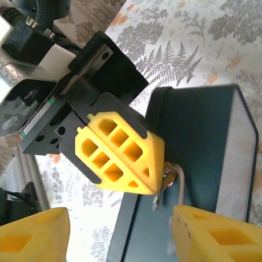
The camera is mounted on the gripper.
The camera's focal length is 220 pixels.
What margin of depth does the box at pixel 208,132 have over the spot at 12,242?
A: 4.0 in B: 5.9 in
Answer: A
How much distance separates the camera from the spot at 159,242?
A: 11.1 in B: 6.5 in
Answer: B
Which one is less deep in the scene, the spot at 28,4 or the spot at 67,191?
A: the spot at 67,191 B: the spot at 28,4
Answer: B
From this vantage point, how far off is the spot at 24,75?
A: 1.9 in B: 7.4 in C: 3.7 in
Answer: C
What distance is there between the spot at 178,164 and the box at pixel 208,132?
A: 2.5 in B: 9.2 in C: 4.8 in D: 1.3 in
Answer: D
Distance from the spot at 0,213 to the spot at 12,242?
A: 17.6 in B: 36.8 in
Answer: A
Taking 30 in as the threshold, is the spot at 0,213 beyond it from the camera?
A: No B: Yes
Answer: A
Need depth of the spot at 178,164 from the camera.
A: 2.6 in B: 4.2 in C: 6.8 in D: 1.6 in
Answer: C
